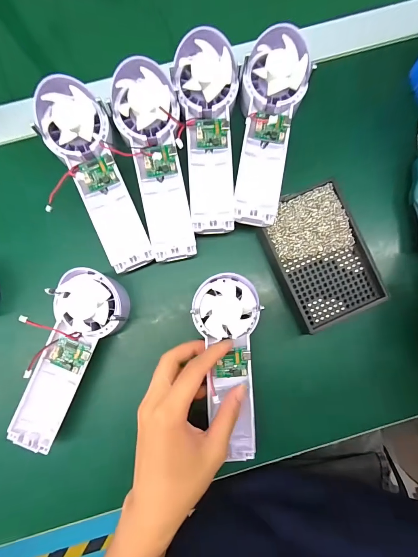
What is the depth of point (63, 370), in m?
0.254
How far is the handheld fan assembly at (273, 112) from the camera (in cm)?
27.1
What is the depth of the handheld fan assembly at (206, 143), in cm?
27.1
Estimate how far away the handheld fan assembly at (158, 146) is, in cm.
27.6
